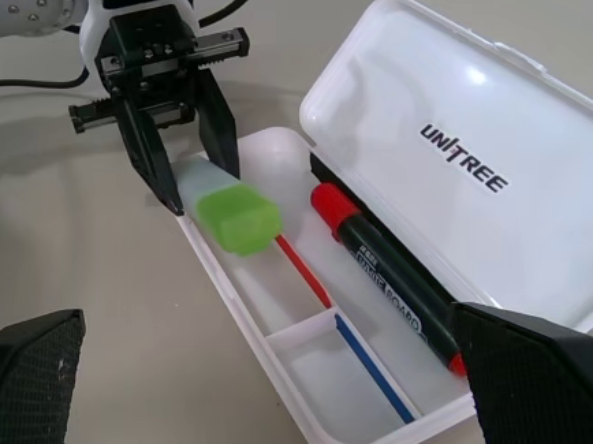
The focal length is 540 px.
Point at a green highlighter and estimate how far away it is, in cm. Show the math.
Pixel: (239, 217)
Edge pixels: (200, 226), (242, 183)
Size in the image = sqrt((242 - 200)**2 + (226 - 183)**2) = 60 px
Physical size ~ 2.9 cm
Depth = focal length * physical size / size in the image = 540 * 2.9 / 60 = 26.1 cm
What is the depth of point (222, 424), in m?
0.236
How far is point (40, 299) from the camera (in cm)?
27.5
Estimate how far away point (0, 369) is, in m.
0.070
